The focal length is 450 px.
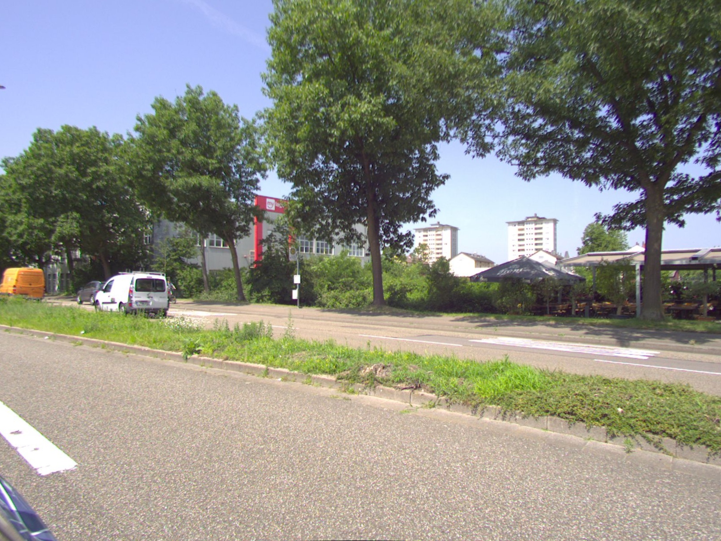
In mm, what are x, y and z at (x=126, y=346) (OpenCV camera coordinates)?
(-4702, 1485, 9042)

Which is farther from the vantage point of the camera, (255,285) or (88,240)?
(88,240)

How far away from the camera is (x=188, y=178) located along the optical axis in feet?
86.8

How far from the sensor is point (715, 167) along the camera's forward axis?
47.5 feet

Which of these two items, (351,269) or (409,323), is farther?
(351,269)

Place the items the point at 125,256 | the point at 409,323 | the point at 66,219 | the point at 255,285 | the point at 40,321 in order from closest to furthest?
the point at 40,321
the point at 409,323
the point at 255,285
the point at 66,219
the point at 125,256

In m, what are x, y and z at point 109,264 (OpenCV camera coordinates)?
(-28.59, -0.65, 51.23)

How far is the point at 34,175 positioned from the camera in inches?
1506

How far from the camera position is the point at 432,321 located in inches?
690

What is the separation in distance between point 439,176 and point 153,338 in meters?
13.6

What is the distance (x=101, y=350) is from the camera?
30.7 feet

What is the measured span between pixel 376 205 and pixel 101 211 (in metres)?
35.4

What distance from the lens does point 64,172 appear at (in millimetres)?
38688

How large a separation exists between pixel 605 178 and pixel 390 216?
9.31 m

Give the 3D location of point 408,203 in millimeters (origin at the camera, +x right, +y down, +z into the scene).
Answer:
(2129, -2933, 20130)

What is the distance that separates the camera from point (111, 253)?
4332 centimetres

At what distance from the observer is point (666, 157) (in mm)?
13156

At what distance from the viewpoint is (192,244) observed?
5010 centimetres

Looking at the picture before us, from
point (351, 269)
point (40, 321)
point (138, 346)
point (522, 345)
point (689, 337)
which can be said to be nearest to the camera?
point (138, 346)

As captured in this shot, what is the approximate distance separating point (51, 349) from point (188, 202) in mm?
17316

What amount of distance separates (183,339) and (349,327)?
7.87 m

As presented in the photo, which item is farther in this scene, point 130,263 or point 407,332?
point 130,263

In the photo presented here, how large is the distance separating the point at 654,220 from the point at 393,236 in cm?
1277
